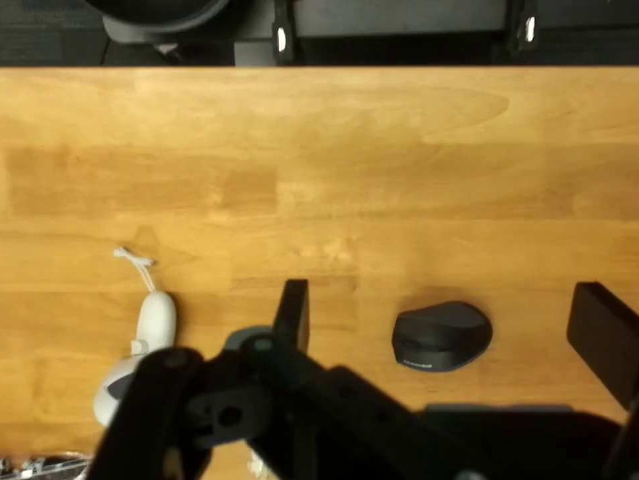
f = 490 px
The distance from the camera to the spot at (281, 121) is 19.1 inches.
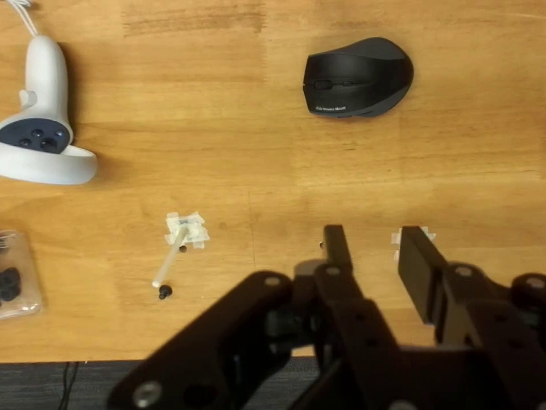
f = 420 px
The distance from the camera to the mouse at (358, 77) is 14.8 inches.
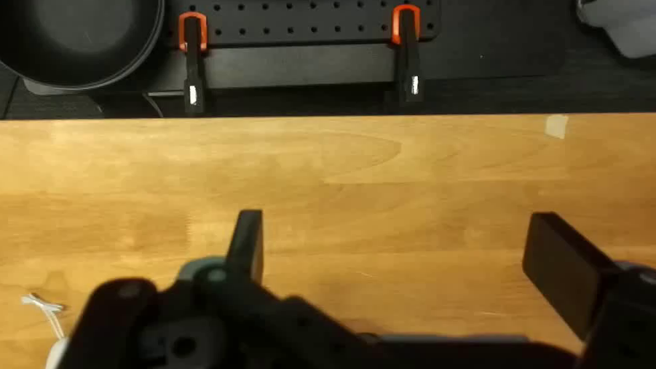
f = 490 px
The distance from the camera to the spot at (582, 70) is 51.1 inches.
